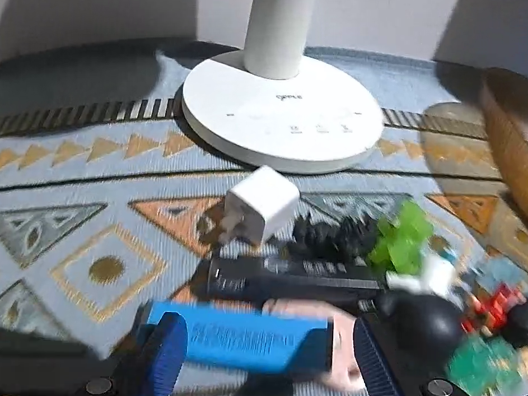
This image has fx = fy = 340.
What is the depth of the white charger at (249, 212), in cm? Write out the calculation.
Real span ≈ 4.7 cm
Opposite edges: (220, 238), (289, 180)
Span in the image = √((289 - 220)² + (238 - 180)²) = 90 px
Distance from the camera = focal length · real span / span in the image = 340 · 4.7 / 90 = 17.8 cm
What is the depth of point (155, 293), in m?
0.155
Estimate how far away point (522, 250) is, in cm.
21.5
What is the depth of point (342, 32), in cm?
30.5
